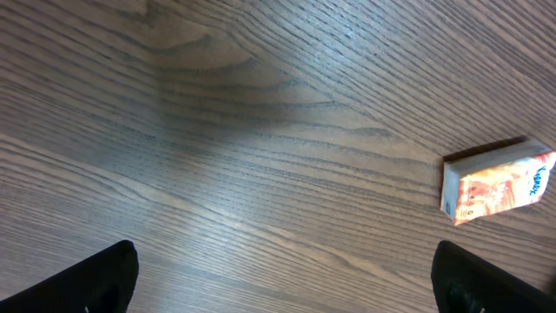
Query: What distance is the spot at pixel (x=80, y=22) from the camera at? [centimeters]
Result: 17 centimeters
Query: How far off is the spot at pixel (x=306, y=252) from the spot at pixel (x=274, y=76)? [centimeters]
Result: 17 centimeters
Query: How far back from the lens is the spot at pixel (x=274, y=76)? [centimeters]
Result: 19 centimeters
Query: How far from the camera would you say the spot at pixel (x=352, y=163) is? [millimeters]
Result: 228 millimeters
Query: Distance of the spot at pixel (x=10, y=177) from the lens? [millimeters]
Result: 206 millimeters
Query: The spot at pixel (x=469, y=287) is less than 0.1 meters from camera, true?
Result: yes
